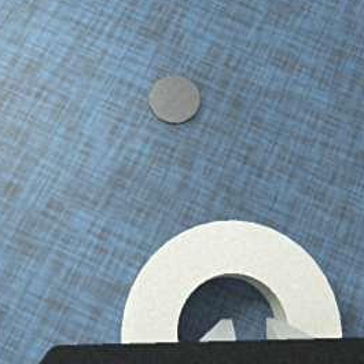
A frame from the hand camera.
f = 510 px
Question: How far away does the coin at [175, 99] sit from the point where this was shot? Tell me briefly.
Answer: From the lens, the coin at [175, 99] is about 181mm away.

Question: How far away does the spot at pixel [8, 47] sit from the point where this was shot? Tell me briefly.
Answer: From the lens, the spot at pixel [8, 47] is about 187mm away.

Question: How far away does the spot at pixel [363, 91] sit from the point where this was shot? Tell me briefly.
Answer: From the lens, the spot at pixel [363, 91] is about 185mm away.

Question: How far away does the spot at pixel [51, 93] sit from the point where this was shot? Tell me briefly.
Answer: From the lens, the spot at pixel [51, 93] is about 183mm away.

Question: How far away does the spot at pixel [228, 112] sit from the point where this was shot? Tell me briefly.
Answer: From the lens, the spot at pixel [228, 112] is about 183mm away.

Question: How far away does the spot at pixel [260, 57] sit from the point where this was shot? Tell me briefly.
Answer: From the lens, the spot at pixel [260, 57] is about 188mm away.

